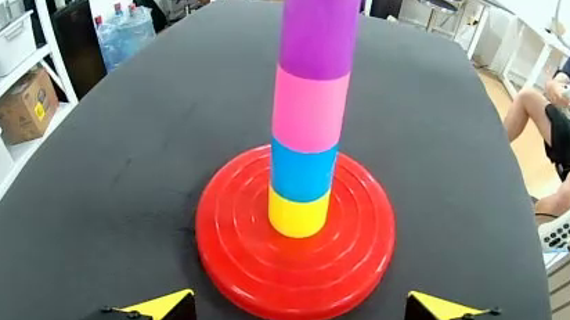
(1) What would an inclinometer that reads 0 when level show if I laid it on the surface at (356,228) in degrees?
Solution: approx. 2 deg
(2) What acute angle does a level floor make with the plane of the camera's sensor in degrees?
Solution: approx. 44 deg
